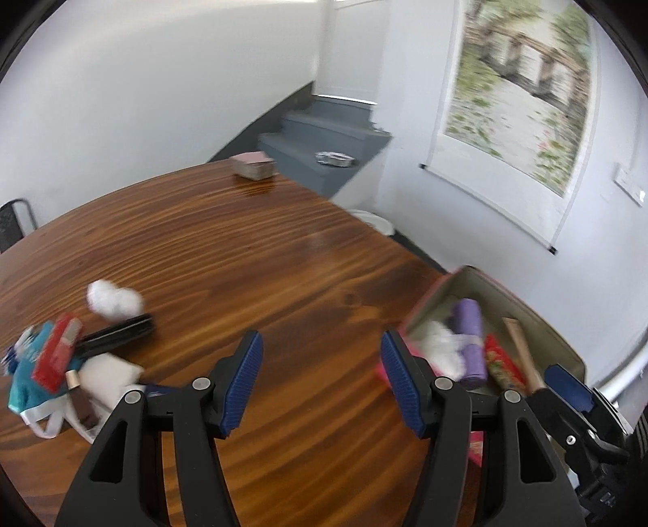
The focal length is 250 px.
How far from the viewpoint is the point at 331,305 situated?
0.29 metres

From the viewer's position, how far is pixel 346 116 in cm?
152.6

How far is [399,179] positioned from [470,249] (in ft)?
1.83

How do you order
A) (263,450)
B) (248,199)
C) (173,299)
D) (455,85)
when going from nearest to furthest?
(263,450), (173,299), (248,199), (455,85)

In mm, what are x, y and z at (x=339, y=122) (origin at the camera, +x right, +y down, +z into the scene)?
(138, -1022, 1491)

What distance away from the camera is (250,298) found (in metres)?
0.28

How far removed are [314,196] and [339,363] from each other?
372 mm

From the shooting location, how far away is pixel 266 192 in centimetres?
50.3

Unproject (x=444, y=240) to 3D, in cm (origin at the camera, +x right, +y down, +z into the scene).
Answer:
(66.4, -16.4, 120.0)

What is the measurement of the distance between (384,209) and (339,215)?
1130mm

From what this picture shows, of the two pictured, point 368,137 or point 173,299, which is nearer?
point 173,299

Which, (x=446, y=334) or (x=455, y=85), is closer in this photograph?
(x=446, y=334)

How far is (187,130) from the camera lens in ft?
4.47

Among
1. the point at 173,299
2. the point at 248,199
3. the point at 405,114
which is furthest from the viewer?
the point at 405,114

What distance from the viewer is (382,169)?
4.559ft

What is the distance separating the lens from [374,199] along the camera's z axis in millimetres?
1520

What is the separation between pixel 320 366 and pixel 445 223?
119.1cm

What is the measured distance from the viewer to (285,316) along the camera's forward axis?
266 millimetres

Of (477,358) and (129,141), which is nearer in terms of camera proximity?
(477,358)

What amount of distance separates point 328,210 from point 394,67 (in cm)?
124.8

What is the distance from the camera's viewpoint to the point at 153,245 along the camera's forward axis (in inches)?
13.11

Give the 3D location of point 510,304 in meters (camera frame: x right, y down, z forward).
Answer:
(0.246, 0.043, 0.250)

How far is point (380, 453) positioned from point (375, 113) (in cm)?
161.9
